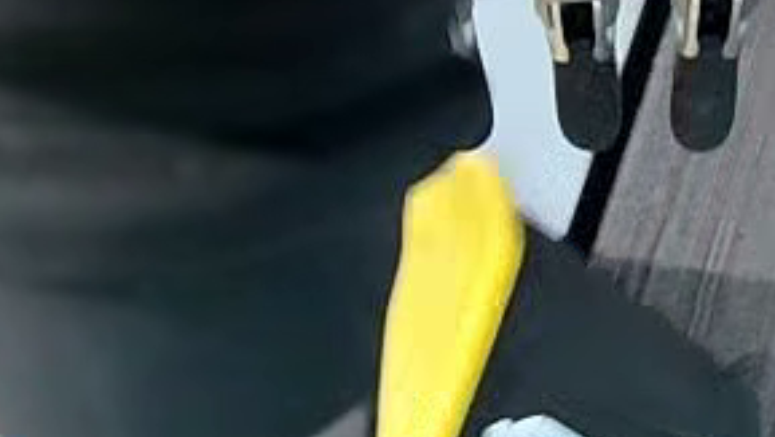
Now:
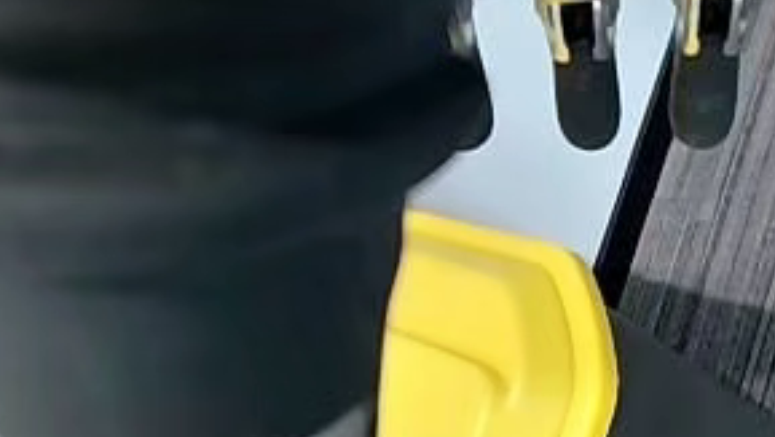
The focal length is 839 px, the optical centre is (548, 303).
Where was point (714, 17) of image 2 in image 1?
on the gripper
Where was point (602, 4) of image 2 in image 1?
on the gripper
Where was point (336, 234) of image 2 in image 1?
on the gripper
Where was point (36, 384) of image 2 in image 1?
on the gripper
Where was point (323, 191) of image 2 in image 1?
on the gripper
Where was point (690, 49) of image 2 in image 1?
on the gripper
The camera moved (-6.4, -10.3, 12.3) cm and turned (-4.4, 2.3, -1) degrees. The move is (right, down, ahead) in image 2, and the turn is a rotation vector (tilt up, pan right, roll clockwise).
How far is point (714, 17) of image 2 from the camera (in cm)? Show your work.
Same point in image 1: it moves with the camera, so can't triangulate
Depth by eye ≈ 14.8 cm
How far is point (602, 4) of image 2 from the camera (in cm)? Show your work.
Same point in image 1: it moves with the camera, so can't triangulate
Depth by eye ≈ 14.9 cm
